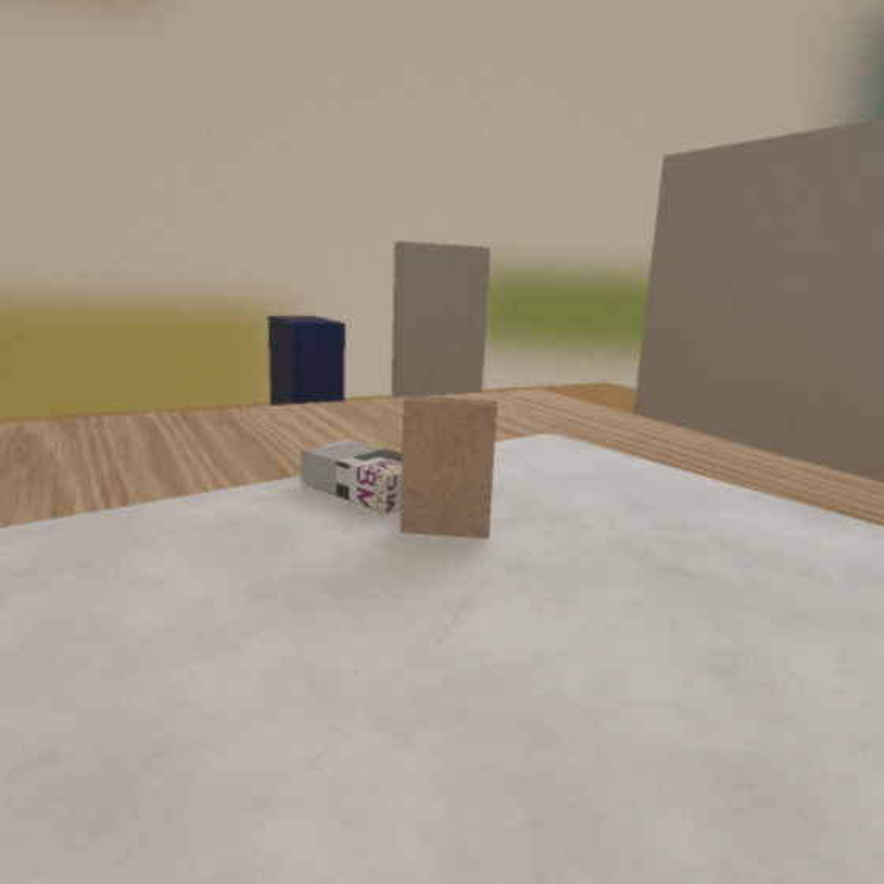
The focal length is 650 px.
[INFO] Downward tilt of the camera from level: 15 degrees
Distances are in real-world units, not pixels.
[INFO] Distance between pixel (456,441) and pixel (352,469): 0.08 metres
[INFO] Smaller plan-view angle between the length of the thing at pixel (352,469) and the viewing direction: 52 degrees
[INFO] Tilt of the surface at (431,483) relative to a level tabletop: 90 degrees
